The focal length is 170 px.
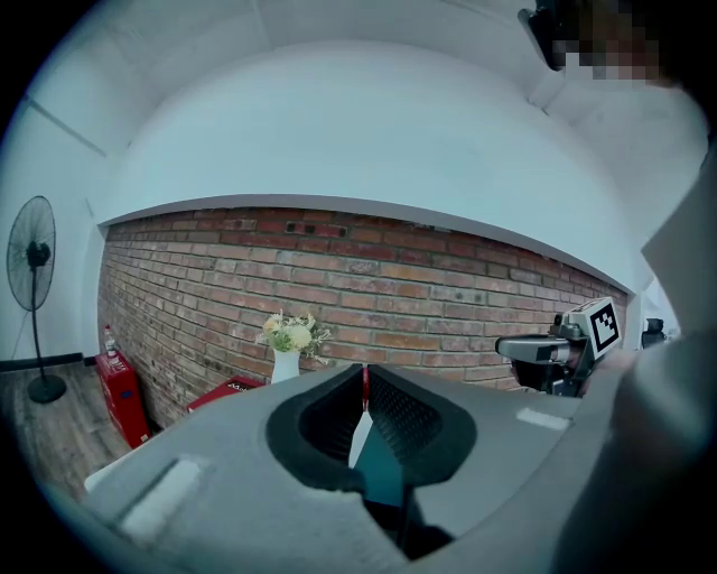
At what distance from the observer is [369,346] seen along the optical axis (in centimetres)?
54.8

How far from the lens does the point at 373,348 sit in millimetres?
547

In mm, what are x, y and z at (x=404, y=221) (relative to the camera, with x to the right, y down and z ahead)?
(165, -228, 588)

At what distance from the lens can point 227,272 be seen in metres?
0.572

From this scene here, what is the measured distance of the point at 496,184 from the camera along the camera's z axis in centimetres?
45.3

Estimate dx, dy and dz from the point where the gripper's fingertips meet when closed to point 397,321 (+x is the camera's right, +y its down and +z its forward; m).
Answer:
(0.118, 0.074, 0.445)

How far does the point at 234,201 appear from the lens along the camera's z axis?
49.4 centimetres

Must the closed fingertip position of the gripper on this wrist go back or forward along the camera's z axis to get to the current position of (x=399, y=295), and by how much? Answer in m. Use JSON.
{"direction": "forward", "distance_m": 0.454}

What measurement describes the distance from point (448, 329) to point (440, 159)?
1.919 feet

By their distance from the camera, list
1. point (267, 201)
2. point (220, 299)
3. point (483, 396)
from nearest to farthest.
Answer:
point (483, 396) < point (267, 201) < point (220, 299)

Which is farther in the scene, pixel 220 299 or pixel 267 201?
pixel 220 299

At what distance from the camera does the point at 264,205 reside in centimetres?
53.4

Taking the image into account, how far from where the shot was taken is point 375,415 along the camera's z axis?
0.088 meters

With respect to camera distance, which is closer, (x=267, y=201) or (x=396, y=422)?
(x=396, y=422)

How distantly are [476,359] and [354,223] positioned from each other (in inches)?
27.08

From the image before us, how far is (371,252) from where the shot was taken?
1.896 feet

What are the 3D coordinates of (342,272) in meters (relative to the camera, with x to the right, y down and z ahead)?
(-0.060, -0.036, 0.571)

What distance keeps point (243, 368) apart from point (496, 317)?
3.293 ft

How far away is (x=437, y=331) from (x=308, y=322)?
0.432 m

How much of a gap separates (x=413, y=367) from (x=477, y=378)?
0.933 ft

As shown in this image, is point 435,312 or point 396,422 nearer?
point 396,422

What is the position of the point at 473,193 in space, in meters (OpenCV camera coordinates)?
(0.367, -0.292, 0.449)

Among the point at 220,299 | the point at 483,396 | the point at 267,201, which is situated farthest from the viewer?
the point at 220,299

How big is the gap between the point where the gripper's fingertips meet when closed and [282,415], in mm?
71

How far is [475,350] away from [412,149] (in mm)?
749

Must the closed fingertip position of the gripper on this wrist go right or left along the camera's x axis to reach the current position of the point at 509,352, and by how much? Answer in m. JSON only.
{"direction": "right", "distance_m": 0.202}

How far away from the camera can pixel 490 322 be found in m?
0.553
